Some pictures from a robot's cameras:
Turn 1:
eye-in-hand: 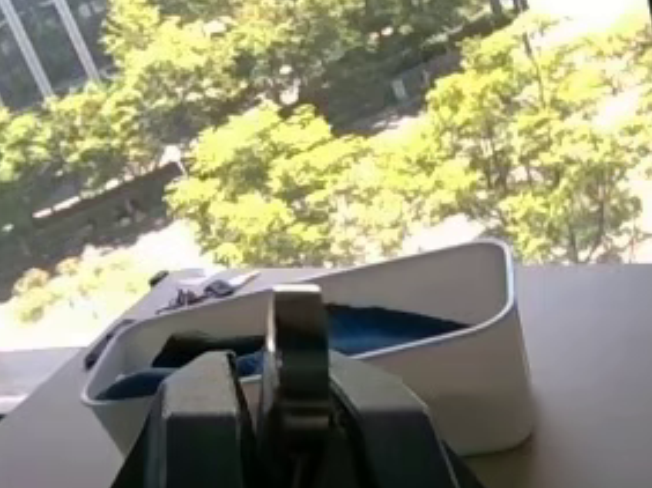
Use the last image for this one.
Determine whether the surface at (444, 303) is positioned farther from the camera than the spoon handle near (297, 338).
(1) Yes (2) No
(1)
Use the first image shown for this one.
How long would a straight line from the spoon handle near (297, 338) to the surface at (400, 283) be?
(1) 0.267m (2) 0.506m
(2)
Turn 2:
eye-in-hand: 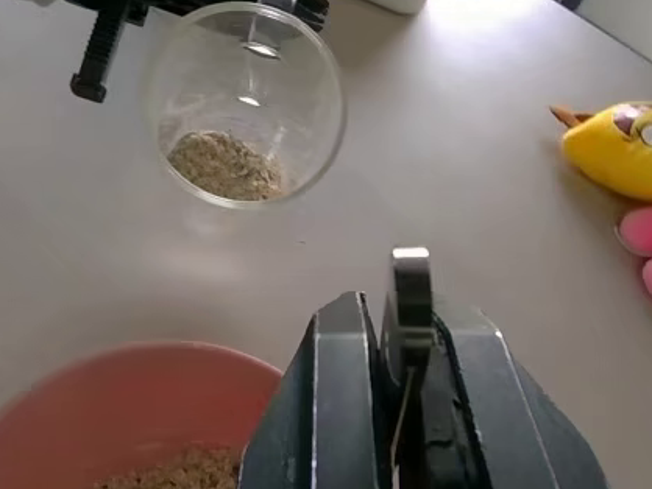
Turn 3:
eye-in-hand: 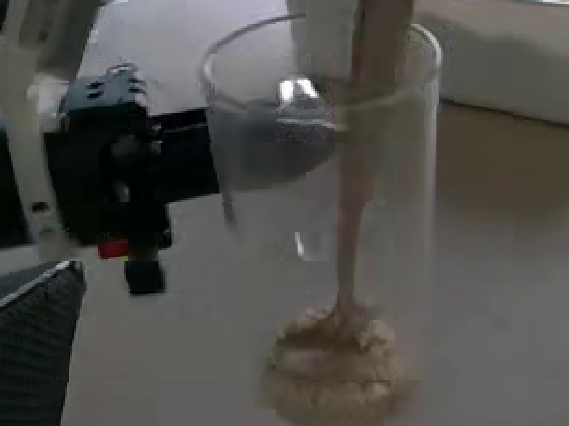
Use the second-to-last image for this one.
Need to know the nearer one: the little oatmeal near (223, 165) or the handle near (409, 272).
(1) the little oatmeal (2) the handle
(2)
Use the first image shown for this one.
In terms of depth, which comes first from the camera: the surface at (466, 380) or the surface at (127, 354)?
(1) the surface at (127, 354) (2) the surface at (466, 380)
(2)
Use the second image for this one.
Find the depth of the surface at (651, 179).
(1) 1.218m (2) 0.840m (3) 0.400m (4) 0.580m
(3)
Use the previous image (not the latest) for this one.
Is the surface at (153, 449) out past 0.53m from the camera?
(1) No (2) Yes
(1)
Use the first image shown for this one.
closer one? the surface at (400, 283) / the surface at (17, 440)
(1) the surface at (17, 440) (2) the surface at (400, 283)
(2)
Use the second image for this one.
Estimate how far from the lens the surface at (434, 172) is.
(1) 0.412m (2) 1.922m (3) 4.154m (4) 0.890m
(1)
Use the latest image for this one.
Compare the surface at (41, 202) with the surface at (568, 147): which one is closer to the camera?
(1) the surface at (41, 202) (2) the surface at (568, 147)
(1)
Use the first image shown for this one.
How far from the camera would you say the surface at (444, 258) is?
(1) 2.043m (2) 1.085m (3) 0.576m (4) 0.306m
(3)
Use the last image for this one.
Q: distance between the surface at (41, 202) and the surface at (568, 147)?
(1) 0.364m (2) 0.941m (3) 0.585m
(1)
